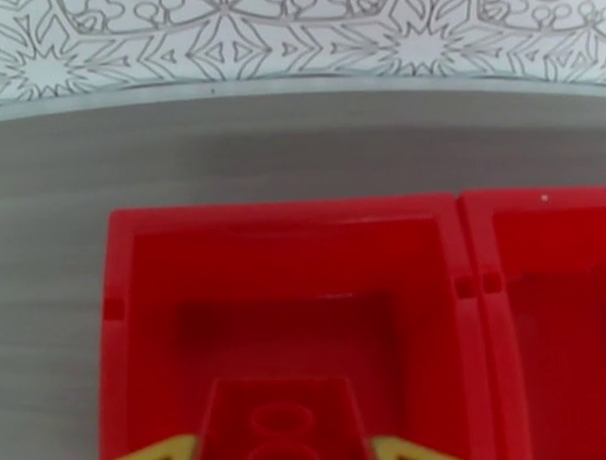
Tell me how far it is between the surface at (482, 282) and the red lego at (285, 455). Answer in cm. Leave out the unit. 10
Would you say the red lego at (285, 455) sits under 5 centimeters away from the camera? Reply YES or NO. NO
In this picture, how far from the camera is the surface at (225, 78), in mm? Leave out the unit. 312
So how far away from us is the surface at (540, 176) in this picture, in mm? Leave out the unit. 269
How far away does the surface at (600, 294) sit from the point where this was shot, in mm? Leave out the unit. 232
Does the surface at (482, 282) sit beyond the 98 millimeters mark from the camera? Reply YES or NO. YES
